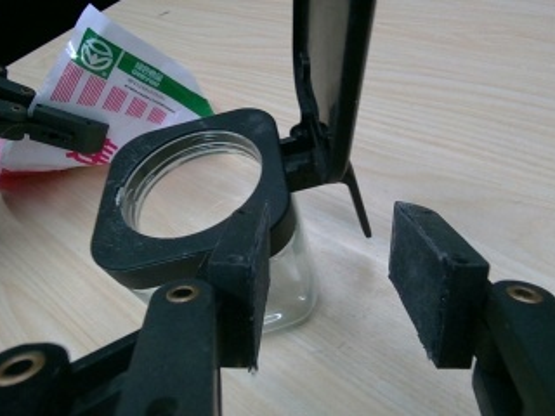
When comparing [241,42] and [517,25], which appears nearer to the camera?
[517,25]

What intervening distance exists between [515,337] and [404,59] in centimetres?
30.1

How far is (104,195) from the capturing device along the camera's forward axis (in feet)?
0.501

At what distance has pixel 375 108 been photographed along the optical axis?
279mm

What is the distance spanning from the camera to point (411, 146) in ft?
0.809

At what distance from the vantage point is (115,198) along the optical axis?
0.495ft

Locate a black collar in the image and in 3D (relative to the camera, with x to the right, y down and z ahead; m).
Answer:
(141, 252), at (-0.046, 0.015, 0.130)

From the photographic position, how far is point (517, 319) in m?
0.059

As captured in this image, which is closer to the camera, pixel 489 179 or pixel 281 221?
pixel 281 221

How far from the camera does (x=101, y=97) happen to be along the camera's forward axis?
0.245 metres

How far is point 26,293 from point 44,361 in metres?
0.218

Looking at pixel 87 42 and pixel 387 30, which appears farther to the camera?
pixel 387 30

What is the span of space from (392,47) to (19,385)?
346 mm

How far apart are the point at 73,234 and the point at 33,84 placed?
257mm

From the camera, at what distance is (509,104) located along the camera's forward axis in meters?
0.252

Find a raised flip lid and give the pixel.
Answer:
(332, 78)

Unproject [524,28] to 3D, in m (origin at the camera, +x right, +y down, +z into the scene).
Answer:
(0.209, -0.152, 0.304)

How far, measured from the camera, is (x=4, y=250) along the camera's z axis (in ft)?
0.875

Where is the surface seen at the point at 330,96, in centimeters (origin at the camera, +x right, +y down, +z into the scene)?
(1.3, -2.7, 8.9)
